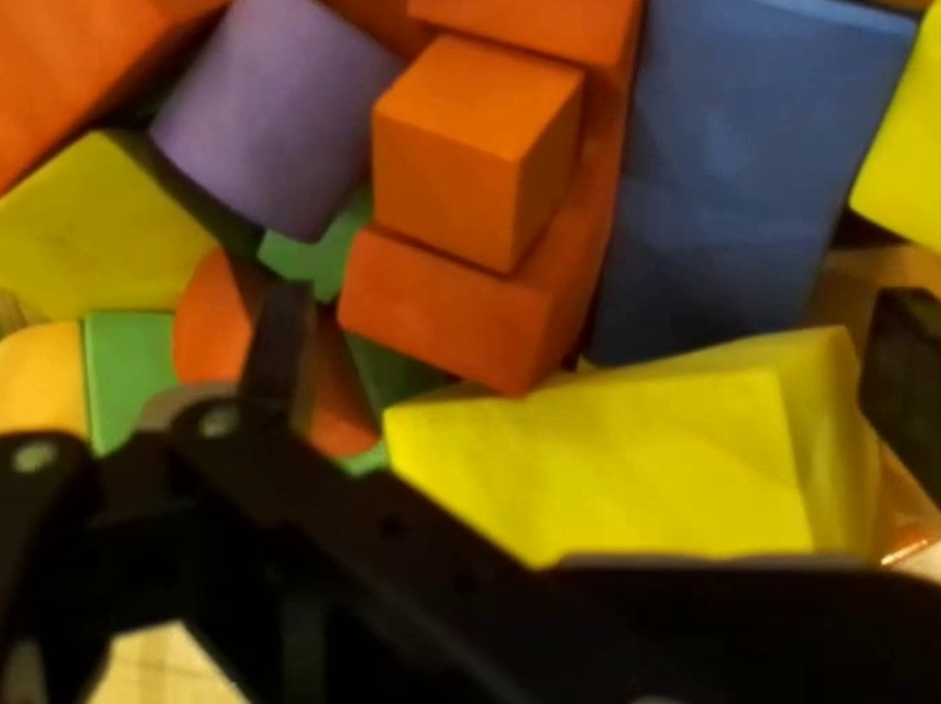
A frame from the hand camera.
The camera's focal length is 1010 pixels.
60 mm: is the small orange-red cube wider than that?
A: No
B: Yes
A
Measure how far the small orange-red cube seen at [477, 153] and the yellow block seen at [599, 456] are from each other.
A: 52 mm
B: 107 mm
A
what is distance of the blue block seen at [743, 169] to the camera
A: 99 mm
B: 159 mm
B
